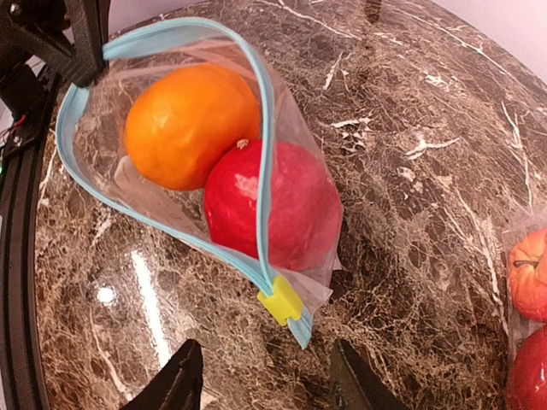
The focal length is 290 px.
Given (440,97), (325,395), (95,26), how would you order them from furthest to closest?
(440,97), (325,395), (95,26)

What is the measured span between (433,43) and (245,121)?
0.36 meters

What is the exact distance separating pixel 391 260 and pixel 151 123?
0.557 feet

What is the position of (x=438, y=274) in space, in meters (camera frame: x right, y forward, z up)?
(0.120, 0.176, -0.048)

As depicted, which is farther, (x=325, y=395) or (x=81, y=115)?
(x=325, y=395)

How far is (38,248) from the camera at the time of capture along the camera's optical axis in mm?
212

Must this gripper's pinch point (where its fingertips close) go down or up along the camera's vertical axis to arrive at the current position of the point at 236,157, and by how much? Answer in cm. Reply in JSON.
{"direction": "up", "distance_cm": 7.5}

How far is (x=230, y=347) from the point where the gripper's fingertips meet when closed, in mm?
84

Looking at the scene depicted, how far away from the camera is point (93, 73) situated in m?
0.11

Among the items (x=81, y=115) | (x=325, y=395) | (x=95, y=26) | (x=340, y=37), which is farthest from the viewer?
(x=340, y=37)

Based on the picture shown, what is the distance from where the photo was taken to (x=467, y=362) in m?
0.14

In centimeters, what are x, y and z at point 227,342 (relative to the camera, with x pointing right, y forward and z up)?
(-2.3, 16.8, -8.5)

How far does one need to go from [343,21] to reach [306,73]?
0.529 feet

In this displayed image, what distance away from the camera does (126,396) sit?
150mm

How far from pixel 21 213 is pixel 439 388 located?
1.289 feet

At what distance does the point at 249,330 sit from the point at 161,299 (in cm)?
6.4

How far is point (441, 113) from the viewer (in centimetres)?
25.3

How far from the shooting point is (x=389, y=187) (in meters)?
0.21

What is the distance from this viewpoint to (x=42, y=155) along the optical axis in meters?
0.28

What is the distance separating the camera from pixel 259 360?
0.16 m

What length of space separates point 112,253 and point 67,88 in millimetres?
316

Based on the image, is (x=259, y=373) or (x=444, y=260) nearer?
(x=259, y=373)

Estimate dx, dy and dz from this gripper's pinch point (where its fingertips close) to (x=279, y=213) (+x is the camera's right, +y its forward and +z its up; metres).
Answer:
(0.006, 0.030, 0.048)

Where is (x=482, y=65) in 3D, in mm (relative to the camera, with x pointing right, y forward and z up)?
(307, 302, 198)

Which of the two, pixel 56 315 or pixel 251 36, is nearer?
pixel 56 315

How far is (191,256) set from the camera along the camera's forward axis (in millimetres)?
199

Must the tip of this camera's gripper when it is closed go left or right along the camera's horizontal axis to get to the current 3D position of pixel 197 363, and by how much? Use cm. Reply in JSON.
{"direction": "left", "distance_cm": 2.4}
